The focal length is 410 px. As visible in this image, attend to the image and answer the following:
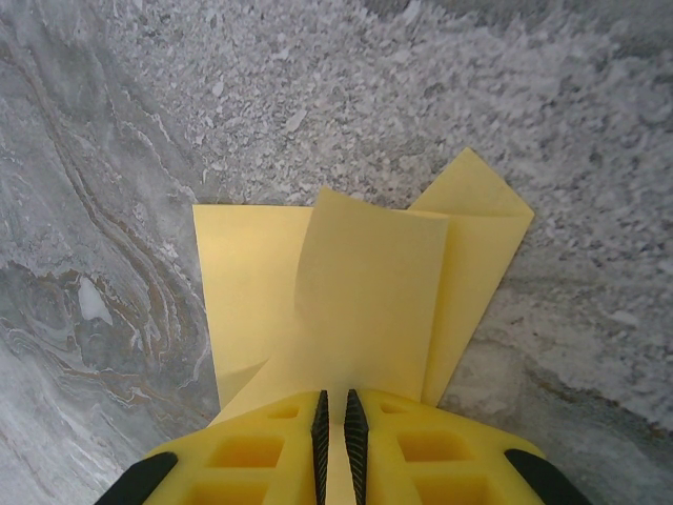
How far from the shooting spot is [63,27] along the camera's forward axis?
11.9 centimetres

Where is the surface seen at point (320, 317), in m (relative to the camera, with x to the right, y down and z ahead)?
(-0.004, 0.015, 0.095)

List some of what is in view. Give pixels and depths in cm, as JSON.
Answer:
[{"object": "marble table", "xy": [126, 115], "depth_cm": 11.3}]

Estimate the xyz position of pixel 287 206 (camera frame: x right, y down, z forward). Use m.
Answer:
(-0.011, -0.010, 0.091)

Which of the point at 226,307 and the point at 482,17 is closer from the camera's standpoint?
the point at 482,17

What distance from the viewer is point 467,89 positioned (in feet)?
0.214

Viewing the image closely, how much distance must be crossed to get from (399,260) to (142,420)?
127 millimetres

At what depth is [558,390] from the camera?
69 millimetres

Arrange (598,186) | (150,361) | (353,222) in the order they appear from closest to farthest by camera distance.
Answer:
(598,186), (353,222), (150,361)

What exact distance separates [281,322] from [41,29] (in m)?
0.118

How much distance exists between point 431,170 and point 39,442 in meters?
0.264

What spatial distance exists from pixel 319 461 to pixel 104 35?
0.119 m

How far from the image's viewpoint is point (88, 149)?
127 millimetres

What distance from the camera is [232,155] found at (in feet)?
0.313

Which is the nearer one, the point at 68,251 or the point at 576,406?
the point at 576,406

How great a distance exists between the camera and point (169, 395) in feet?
0.449

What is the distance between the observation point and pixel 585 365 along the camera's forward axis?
0.216ft

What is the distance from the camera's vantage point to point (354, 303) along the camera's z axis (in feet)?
0.290
